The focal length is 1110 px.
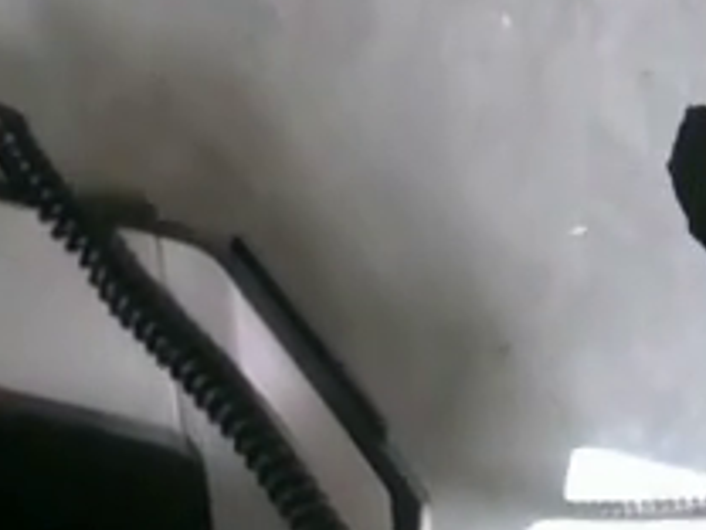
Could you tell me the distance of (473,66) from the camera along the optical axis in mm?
730

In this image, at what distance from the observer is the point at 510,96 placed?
73.1 centimetres

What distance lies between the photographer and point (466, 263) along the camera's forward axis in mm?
744

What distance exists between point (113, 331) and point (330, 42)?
0.30 metres

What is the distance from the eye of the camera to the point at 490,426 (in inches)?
29.70

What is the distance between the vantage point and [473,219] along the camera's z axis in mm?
740

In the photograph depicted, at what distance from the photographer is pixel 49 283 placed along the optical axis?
0.51 metres

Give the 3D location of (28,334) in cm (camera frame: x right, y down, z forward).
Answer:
(-15.3, 3.3, 51.3)

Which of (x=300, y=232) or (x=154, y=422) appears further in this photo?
(x=300, y=232)

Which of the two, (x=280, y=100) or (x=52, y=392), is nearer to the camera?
(x=52, y=392)

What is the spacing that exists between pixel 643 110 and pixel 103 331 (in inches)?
15.22

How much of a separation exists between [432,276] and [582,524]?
18.2cm

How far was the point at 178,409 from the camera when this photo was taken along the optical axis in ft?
1.68

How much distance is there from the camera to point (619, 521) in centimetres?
75.4

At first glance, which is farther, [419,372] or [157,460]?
[419,372]

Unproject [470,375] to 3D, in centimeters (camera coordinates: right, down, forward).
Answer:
(7.2, 7.1, 75.2)

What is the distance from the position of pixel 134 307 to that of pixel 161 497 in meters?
0.10

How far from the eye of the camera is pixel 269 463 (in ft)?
1.66

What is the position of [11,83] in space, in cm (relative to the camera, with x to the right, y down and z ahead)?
(-24.0, -12.7, 75.3)

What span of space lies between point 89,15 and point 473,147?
0.902 feet

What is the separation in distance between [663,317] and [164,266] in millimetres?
364
